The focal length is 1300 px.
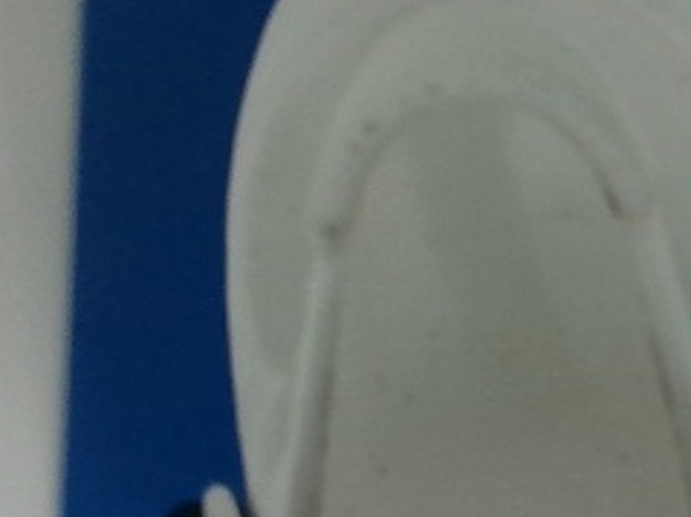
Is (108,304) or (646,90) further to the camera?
(108,304)

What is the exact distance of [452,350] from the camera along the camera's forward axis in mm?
131

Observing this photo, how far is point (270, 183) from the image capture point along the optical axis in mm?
147

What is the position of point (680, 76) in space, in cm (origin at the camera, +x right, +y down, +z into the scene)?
(3.7, -2.0, 14.2)

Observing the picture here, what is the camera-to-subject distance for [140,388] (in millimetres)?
172

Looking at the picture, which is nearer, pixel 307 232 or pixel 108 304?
pixel 307 232

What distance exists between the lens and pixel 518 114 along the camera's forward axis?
0.135 metres

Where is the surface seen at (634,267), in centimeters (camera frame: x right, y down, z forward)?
(3.0, 0.1, 13.3)

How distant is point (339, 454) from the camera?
13.2 cm

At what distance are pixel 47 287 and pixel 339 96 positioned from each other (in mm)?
50

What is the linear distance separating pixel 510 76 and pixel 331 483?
0.151ft

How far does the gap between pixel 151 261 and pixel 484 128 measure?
0.051 m

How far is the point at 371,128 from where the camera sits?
0.454 feet

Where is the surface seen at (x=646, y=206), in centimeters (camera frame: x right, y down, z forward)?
(3.2, -0.6, 13.7)

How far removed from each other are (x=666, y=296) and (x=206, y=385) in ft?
0.202

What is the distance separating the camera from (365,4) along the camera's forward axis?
14.5 centimetres

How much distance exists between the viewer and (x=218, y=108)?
0.518 ft

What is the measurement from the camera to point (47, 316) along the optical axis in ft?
0.564

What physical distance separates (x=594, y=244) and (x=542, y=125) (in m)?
0.014

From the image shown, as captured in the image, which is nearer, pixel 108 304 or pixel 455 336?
pixel 455 336
